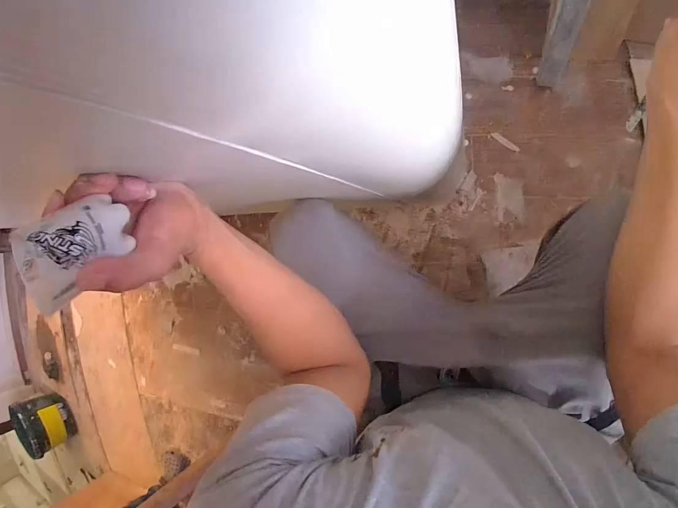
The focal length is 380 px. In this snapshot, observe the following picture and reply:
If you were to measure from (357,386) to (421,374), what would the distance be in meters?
0.129

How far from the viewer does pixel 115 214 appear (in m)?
0.221

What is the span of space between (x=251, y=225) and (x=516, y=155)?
2.338ft

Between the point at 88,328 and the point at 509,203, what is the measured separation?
1.624 meters

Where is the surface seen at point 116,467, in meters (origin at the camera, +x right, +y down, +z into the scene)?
(-1.098, 1.015, 1.356)

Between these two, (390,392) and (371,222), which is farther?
(371,222)

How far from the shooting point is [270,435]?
29.2 centimetres

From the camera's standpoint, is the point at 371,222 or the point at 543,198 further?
the point at 371,222

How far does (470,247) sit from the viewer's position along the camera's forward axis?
82.1 centimetres

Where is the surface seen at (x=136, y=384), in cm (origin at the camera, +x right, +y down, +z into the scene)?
(-79.7, 50.2, 124.5)

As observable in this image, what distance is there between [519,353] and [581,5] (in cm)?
60.7

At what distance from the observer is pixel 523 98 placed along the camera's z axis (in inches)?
29.92

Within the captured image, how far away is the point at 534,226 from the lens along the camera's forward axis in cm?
75.5

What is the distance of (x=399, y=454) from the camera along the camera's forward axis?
27.2cm

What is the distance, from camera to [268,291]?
36.7 cm

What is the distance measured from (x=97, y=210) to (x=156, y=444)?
1409 mm

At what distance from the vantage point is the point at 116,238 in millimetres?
220

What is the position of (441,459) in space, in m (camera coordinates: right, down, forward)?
(0.079, 0.166, 0.262)

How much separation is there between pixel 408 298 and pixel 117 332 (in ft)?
4.196

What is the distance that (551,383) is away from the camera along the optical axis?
39.7cm
